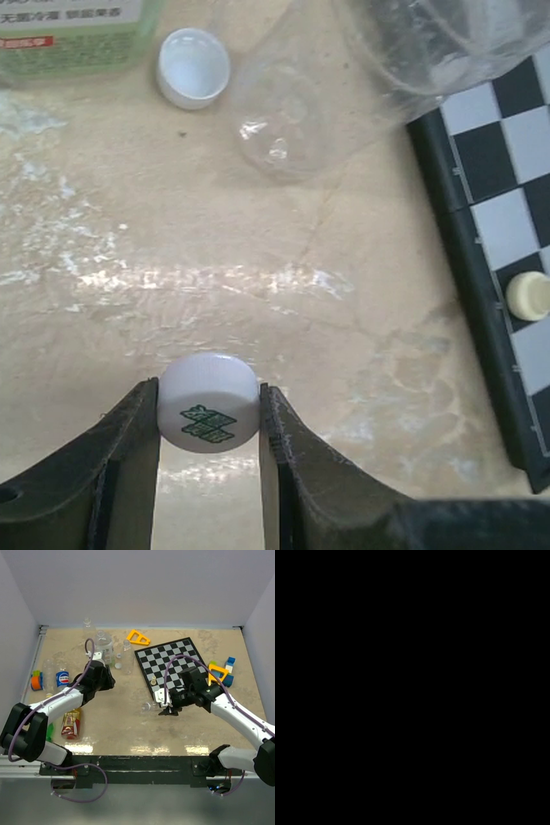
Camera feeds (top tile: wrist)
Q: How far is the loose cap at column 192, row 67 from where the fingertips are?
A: 15.3 centimetres.
